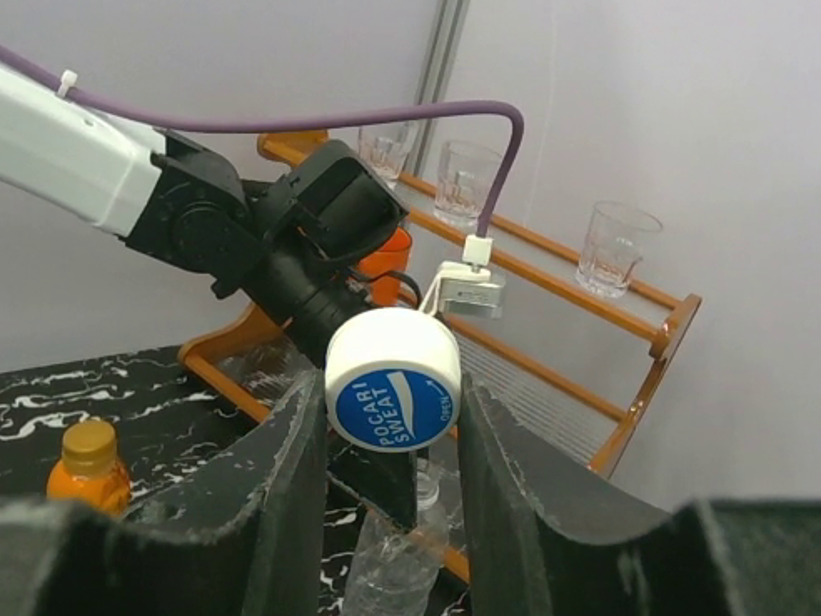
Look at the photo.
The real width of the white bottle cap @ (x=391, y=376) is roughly twenty-six millimetres.
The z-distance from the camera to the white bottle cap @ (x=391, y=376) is one hundred twenty-six millimetres.
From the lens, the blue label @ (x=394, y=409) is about one hundred thirty millimetres away.
